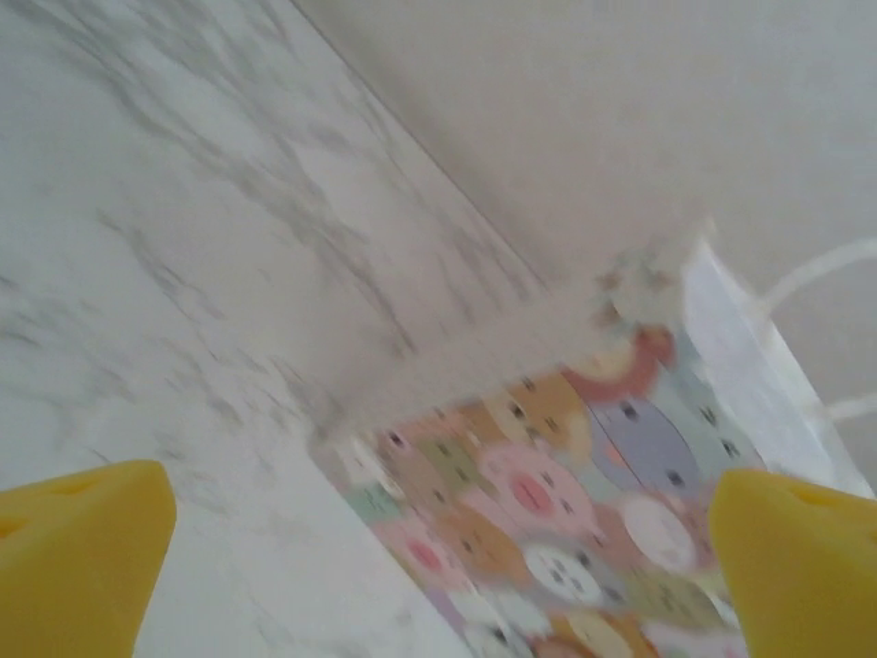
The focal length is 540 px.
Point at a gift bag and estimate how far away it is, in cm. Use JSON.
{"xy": [535, 465], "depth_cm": 26.2}
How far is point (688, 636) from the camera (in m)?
0.276
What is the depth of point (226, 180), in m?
0.402
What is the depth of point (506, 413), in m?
0.256
